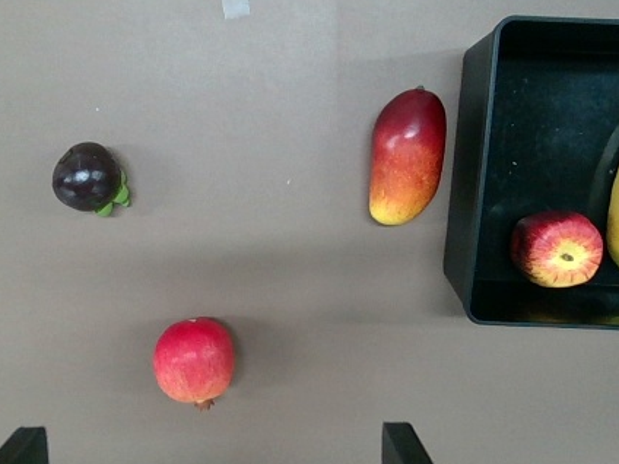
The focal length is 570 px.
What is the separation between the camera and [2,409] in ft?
1.862

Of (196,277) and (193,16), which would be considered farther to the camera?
(196,277)

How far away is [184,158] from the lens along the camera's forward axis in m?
0.528

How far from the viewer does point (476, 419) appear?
60.1 cm

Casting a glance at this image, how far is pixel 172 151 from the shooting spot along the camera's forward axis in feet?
1.727

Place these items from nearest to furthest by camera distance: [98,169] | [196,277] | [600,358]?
[98,169] < [196,277] < [600,358]

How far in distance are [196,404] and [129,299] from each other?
0.123 metres

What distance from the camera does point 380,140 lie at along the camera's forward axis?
497mm

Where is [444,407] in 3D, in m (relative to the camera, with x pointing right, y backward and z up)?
(0.137, -0.596, -0.180)

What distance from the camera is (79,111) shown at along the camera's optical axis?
0.514 meters

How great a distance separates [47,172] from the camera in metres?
0.523

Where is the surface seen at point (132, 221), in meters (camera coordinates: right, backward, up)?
(-0.173, -0.537, 0.011)

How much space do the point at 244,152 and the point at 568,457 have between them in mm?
459

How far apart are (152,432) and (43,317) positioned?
166 millimetres

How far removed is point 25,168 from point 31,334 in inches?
6.71

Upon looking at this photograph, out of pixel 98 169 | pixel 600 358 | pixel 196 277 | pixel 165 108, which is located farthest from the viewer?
pixel 600 358

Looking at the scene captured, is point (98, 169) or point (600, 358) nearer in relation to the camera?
point (98, 169)

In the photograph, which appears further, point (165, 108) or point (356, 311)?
point (356, 311)

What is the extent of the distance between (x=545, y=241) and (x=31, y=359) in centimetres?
50.7

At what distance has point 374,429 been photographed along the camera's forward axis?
0.596 m

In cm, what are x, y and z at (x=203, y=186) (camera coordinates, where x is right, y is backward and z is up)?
(-10.2, -53.5, 4.4)

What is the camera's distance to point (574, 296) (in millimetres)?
553

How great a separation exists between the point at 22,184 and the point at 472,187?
1.356 feet
